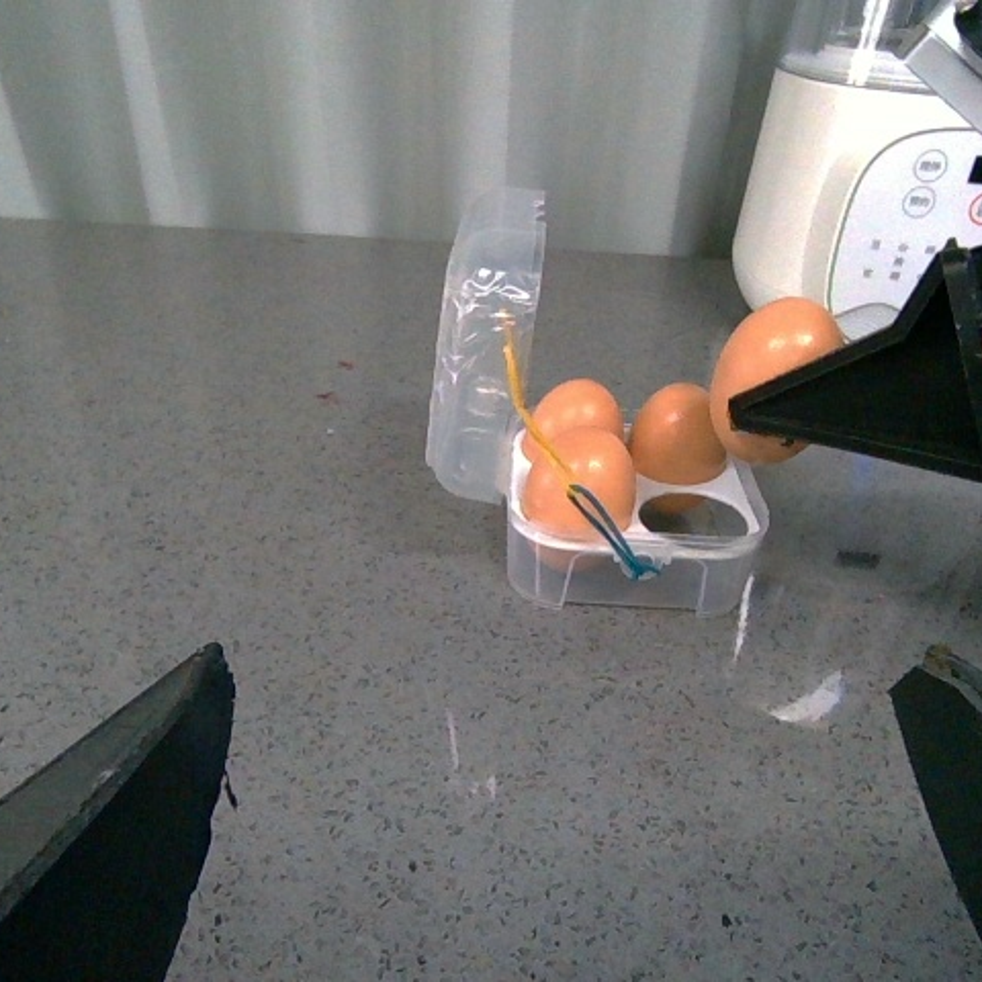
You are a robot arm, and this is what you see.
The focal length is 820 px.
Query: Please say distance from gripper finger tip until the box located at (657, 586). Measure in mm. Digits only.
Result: 216
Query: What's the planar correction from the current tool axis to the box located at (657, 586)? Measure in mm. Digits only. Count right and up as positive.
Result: (55, -113)
